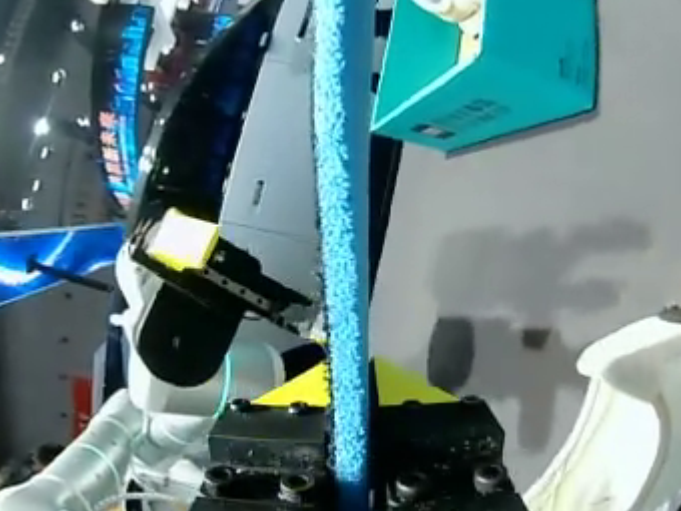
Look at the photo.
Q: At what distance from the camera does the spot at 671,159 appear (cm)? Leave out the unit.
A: 25.0
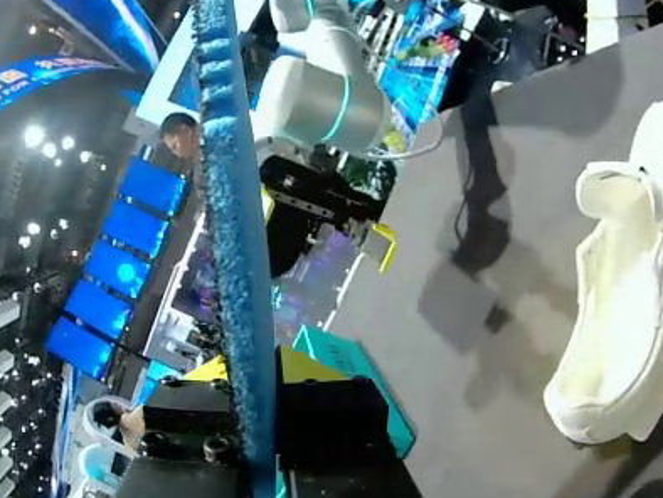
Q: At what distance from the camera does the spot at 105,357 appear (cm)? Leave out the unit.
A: 532.8
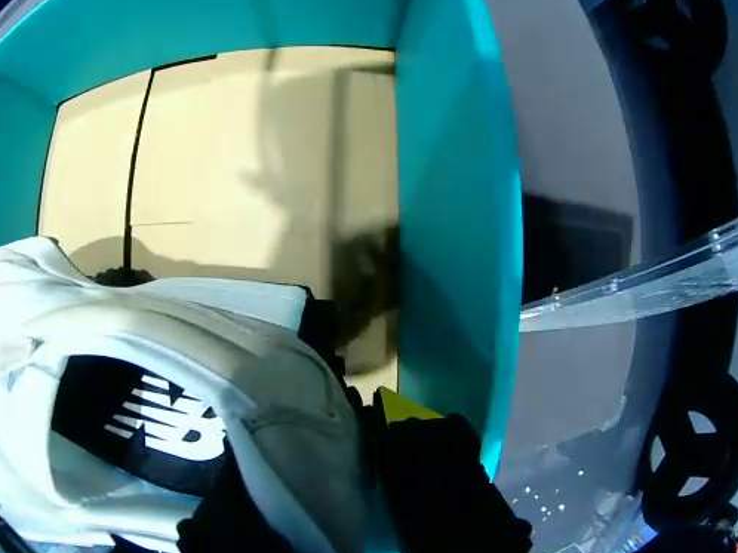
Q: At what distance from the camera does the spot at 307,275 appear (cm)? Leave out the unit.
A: 21.0
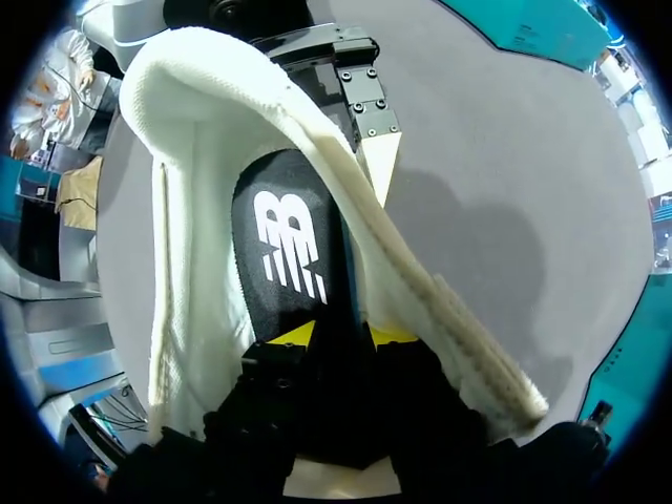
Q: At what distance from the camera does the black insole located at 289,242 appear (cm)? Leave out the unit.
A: 11.3
